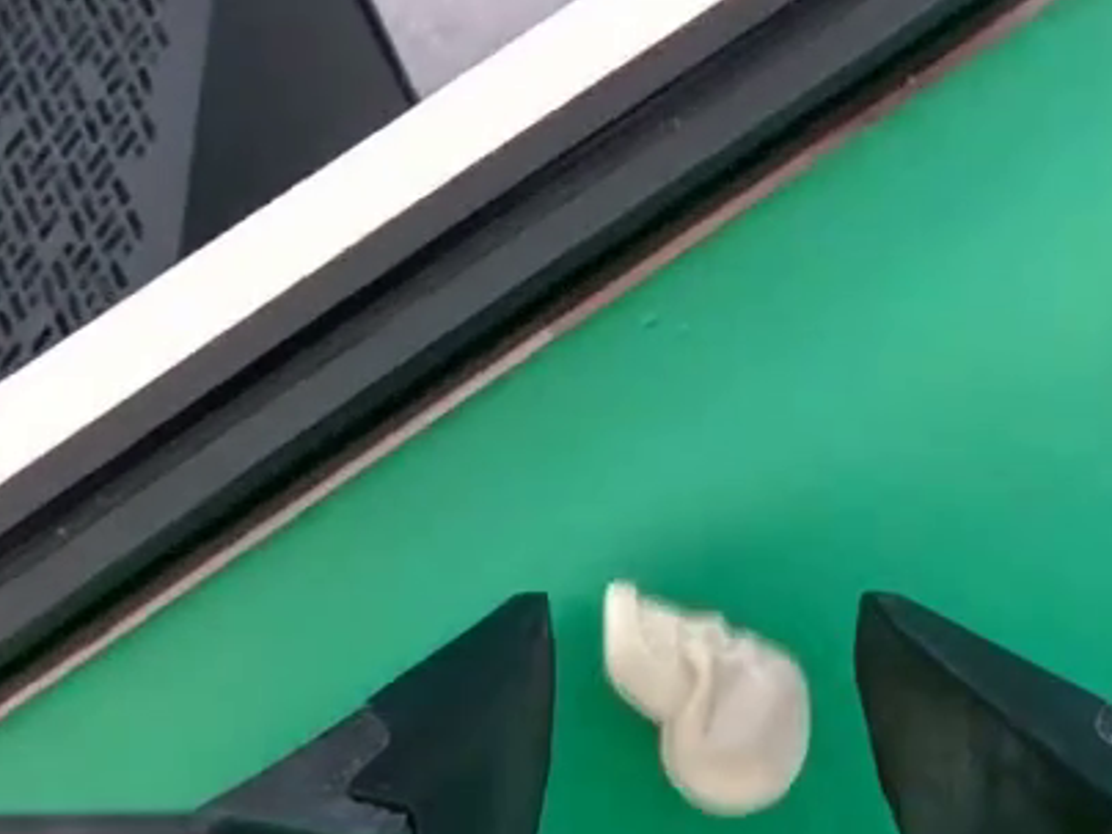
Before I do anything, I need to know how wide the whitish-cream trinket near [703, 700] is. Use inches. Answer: 0.8
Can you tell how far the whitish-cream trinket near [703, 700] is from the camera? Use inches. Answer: 4.6
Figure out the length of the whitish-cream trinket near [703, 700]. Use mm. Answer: 31
